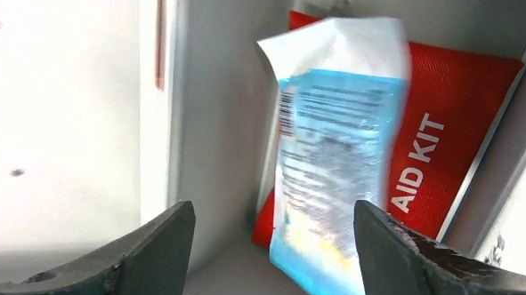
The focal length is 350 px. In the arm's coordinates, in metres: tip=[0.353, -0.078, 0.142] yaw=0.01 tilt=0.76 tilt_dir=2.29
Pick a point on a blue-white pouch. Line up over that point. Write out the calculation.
Blue-white pouch: pixel (342, 69)
Going straight down, the gripper lands at: (330, 166)
Offset right in the picture: about 0.004 m
Offset up in the picture: about 0.054 m
Picture right, in the arm's axes = (cos(yaw), sin(yaw)) = (cos(0.01), sin(0.01)) = (1.000, 0.010)
Picture up, in the arm's axes = (-sin(yaw), cos(yaw)) = (-0.010, 1.000)
Move = offset right * picture right + offset up * picture up = 0.004 * (1.000, 0.010) + 0.054 * (-0.010, 1.000) = (0.003, 0.054) m
Goal = tip + move = (0.353, -0.078) + (0.003, 0.054) = (0.356, -0.024) m
Length of the move = sqrt(0.003^2 + 0.054^2) = 0.054 m
Lined up already (within 0.02 m)? 0.054 >= 0.02, so no
